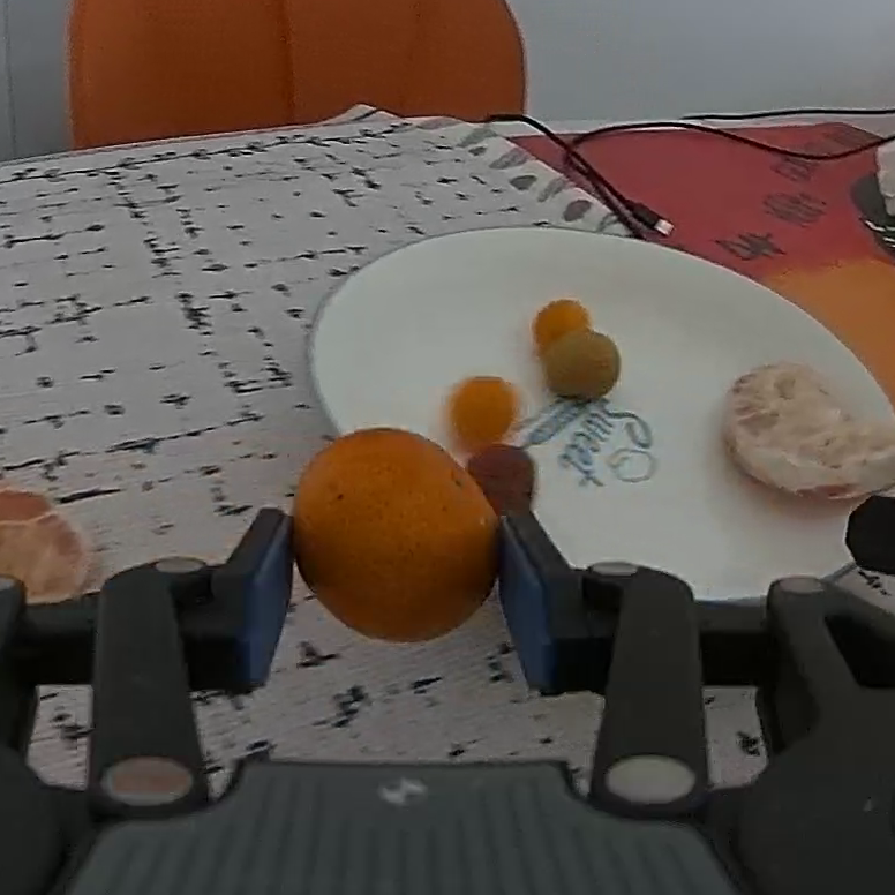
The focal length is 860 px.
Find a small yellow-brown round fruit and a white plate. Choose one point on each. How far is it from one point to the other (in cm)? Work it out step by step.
Small yellow-brown round fruit: at (585, 360), depth ~ 30.9 cm
White plate: at (637, 474), depth ~ 28.4 cm
Offset in the image plane ~ 4.1 cm
Depth offset = 30.9 - 28.4 = 2.5 cm
Straight-line distance = sqrt(offset in the image plane**2 + depth offset**2) = sqrt(4.1**2 + 2.5**2) = 4.8 cm
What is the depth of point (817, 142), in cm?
70.6
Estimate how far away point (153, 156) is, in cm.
49.8
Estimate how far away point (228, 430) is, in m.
0.29
